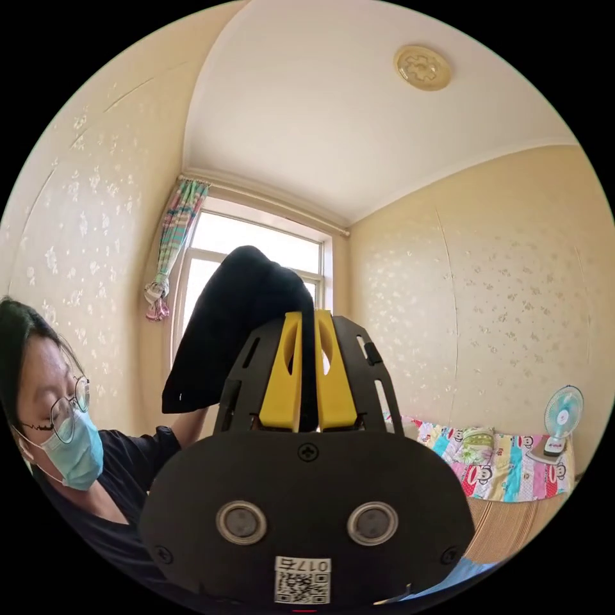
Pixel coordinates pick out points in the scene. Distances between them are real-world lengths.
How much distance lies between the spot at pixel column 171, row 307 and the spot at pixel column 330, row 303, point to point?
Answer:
197.1 cm
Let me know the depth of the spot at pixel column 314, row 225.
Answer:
247.9 cm
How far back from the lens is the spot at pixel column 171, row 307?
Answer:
143.9 cm
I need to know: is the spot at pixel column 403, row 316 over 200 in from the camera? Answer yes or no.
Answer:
no
